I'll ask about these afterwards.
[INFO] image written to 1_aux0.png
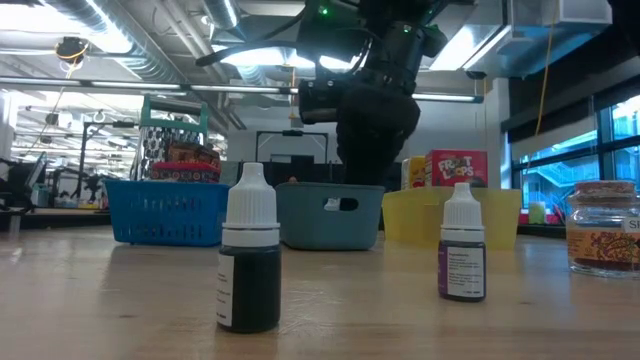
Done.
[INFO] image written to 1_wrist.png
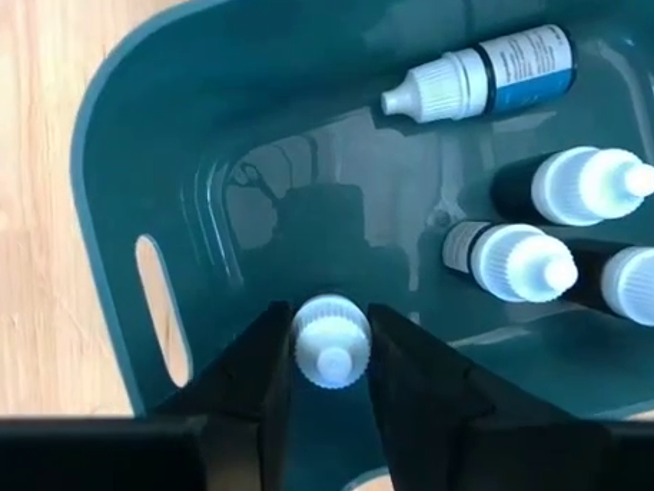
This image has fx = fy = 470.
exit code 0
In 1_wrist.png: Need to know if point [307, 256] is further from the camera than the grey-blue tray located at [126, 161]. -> Yes
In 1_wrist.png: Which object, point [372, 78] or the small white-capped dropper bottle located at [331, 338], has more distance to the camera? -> Point [372, 78]
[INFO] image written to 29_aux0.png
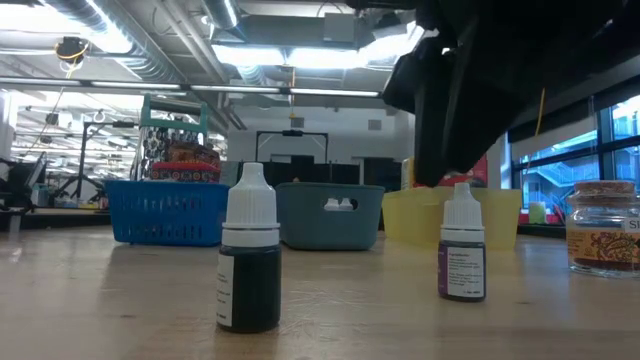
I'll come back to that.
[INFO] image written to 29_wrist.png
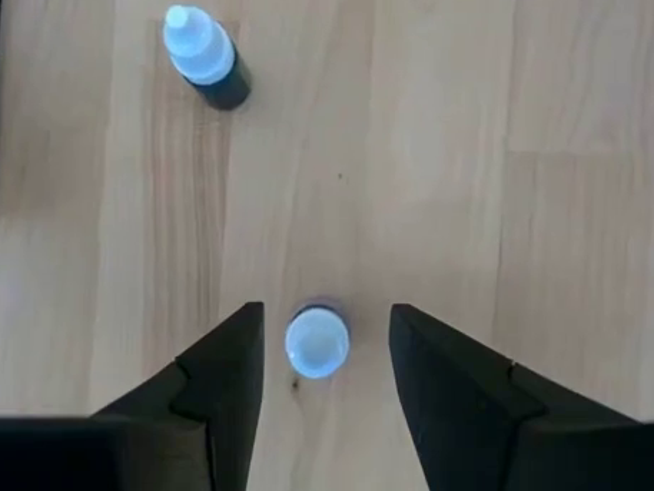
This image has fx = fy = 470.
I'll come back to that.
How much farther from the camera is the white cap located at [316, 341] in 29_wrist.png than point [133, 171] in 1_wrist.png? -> 0.028 m
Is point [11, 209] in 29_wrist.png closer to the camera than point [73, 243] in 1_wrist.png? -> No
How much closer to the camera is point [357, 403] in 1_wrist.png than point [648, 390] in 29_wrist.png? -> 0.035 m
